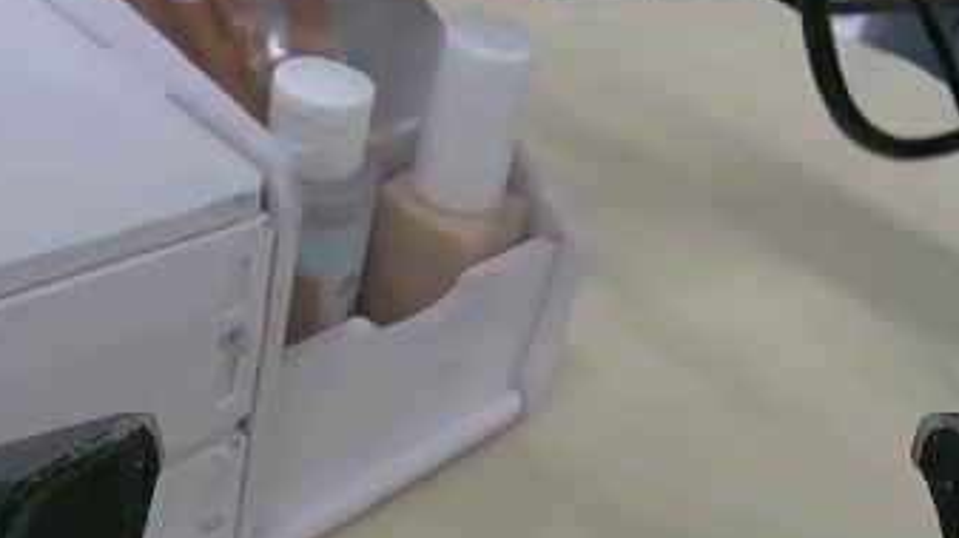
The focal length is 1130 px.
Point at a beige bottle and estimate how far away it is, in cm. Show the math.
Pixel: (448, 212)
Edges: (437, 302), (487, 21)
Apparent size = √((487 - 437)² + (302 - 21)²) = 285 px
True size ≈ 7.1 cm
Distance = focal length · true size / apparent size = 1130 · 7.1 / 285 = 28.2 cm
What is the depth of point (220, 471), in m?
0.234
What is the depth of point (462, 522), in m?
0.306
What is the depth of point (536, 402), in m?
0.333
